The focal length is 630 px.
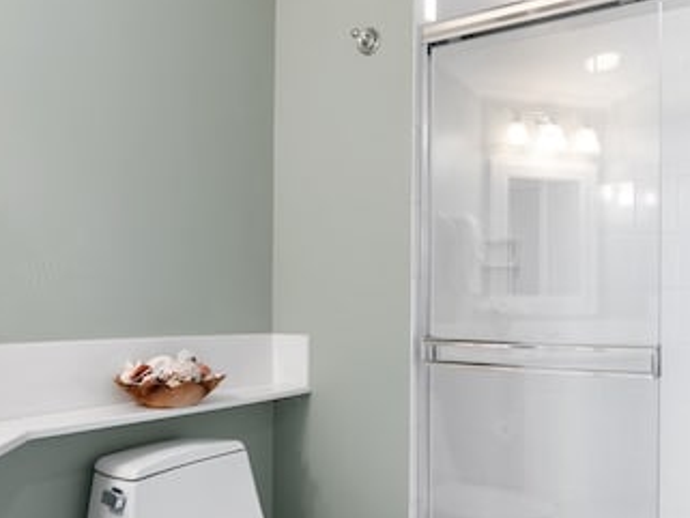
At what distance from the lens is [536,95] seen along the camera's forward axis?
1.72 meters

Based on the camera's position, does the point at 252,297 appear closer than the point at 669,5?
No

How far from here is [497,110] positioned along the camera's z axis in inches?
70.0

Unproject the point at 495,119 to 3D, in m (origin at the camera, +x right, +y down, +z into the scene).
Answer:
(0.43, -0.39, 1.78)

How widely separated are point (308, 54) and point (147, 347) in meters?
1.05

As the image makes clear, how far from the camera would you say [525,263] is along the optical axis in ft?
5.55

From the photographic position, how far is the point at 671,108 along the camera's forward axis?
227 cm

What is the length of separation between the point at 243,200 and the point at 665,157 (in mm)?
1543

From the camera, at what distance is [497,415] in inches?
68.4

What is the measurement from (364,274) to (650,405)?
0.88 metres

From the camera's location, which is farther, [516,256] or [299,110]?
[299,110]

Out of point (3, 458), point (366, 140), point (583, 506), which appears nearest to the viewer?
point (3, 458)

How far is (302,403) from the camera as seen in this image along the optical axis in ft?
6.62

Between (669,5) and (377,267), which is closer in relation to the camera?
(669,5)

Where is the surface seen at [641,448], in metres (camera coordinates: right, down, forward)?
(0.76, 0.48, 1.51)

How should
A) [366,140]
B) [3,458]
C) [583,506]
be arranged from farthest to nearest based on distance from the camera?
[366,140] > [583,506] > [3,458]

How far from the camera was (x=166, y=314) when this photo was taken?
5.90 ft

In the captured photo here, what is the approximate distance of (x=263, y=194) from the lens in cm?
211

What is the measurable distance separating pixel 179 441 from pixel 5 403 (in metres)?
0.43

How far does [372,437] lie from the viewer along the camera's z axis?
186 cm

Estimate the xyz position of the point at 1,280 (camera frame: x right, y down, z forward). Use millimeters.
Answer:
(-732, 53, 1474)

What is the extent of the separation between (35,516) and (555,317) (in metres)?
1.33

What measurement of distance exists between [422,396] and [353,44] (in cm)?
109
